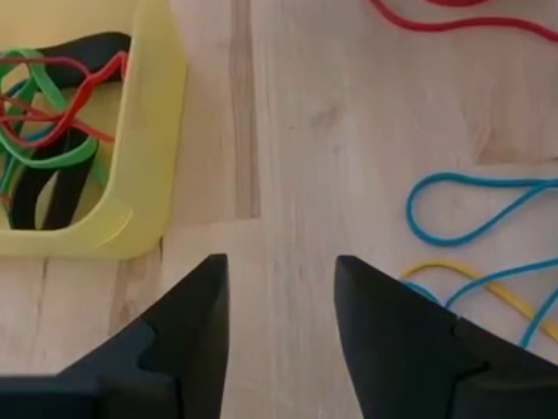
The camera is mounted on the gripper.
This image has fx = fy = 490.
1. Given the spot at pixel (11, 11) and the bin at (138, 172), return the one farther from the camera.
The spot at pixel (11, 11), by depth.
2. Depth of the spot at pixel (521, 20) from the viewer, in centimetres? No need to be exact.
Depth: 21 centimetres.
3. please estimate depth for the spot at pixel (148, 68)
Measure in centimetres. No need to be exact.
Roughly 17 centimetres.
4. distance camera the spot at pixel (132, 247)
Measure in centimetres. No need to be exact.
18 centimetres.
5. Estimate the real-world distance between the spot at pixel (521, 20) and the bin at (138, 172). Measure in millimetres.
My estimate is 175 millimetres.
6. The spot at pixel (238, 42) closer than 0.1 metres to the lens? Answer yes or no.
No.
